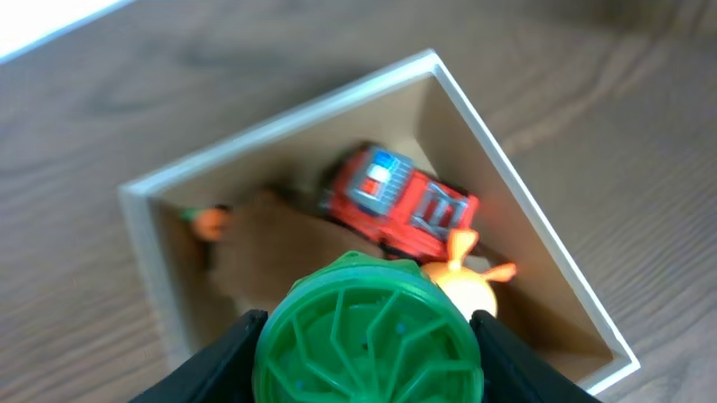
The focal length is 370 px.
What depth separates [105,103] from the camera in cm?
32.3

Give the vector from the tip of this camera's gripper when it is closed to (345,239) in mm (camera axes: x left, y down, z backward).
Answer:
(8, -12, -121)

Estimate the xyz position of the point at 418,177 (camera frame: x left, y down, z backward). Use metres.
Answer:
(-0.034, -0.015, -0.220)

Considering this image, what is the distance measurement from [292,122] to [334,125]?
0.104ft

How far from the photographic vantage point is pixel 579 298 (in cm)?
17.6

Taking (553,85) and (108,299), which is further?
(553,85)

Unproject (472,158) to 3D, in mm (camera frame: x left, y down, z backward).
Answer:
(-66, -26, -215)

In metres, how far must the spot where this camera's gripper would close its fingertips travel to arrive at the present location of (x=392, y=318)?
0.02

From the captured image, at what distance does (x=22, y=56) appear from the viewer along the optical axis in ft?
1.12

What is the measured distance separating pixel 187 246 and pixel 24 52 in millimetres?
304

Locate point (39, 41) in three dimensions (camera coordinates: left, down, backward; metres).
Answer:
(0.307, -0.154, -0.345)

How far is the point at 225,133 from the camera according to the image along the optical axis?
312 mm

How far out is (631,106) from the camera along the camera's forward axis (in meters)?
0.31

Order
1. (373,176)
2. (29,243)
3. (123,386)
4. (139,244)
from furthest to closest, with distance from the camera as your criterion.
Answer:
1. (29,243)
2. (123,386)
3. (373,176)
4. (139,244)

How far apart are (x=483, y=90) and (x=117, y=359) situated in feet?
1.18

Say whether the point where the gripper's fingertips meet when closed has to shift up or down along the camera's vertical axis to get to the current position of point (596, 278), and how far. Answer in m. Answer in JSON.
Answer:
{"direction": "down", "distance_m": 0.023}

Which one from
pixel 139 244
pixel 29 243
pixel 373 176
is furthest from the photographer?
pixel 29 243

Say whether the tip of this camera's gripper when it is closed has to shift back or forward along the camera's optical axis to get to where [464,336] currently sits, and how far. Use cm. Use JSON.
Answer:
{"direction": "back", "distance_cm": 1.7}

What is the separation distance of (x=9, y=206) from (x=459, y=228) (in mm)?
357

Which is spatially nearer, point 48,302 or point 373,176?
point 373,176

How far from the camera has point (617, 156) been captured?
297 millimetres

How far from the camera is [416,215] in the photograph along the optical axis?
219 mm

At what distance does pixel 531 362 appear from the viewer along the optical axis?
0.219 feet

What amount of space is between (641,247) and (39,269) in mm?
465

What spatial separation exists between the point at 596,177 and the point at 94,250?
405 mm

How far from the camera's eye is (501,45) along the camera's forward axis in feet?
1.08

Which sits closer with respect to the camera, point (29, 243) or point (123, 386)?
point (123, 386)
